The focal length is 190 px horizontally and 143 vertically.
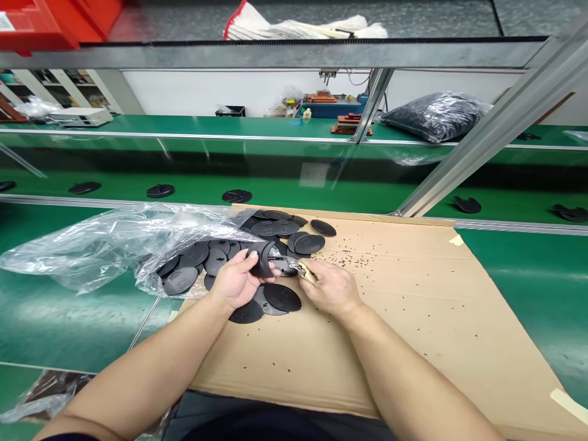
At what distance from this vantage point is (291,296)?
34.5 cm

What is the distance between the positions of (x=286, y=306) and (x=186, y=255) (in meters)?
0.236

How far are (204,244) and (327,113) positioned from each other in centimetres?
139.7

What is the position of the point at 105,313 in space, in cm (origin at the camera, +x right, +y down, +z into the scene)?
(-32.7, 21.2, 29.9)

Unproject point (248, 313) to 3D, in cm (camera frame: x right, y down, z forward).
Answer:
(-7.7, 20.6, 31.7)

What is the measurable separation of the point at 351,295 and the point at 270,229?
23.1cm

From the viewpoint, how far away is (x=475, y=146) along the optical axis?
0.328 metres

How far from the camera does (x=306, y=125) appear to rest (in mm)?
1457

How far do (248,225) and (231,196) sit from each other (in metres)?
0.182

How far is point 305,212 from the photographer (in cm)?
50.9

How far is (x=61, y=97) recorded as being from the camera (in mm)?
1869

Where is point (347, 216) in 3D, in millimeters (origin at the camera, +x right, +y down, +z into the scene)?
(133, -14, 507)

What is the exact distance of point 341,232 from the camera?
0.474 m

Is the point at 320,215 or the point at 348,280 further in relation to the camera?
the point at 320,215

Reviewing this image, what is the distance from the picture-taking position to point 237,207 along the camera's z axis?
48.0 centimetres

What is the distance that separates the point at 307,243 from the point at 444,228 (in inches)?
13.51

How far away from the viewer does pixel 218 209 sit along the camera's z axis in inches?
17.35

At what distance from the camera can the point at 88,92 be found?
1.964 meters

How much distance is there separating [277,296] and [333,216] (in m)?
0.284
